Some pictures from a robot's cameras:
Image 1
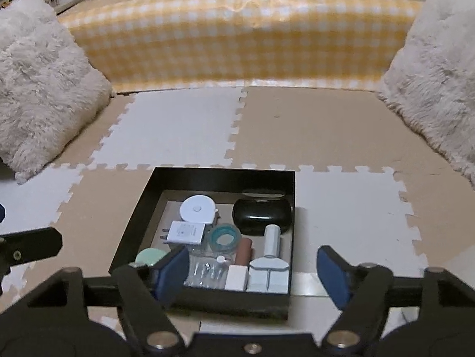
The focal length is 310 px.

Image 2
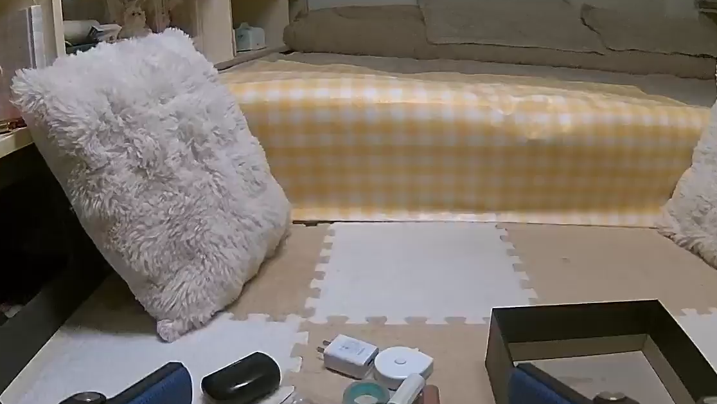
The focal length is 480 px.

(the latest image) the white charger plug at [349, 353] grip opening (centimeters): 5.1
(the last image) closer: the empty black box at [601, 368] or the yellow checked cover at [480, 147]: empty black box
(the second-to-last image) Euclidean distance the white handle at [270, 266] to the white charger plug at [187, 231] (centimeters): 11.9
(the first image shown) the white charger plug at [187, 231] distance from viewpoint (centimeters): 39.0
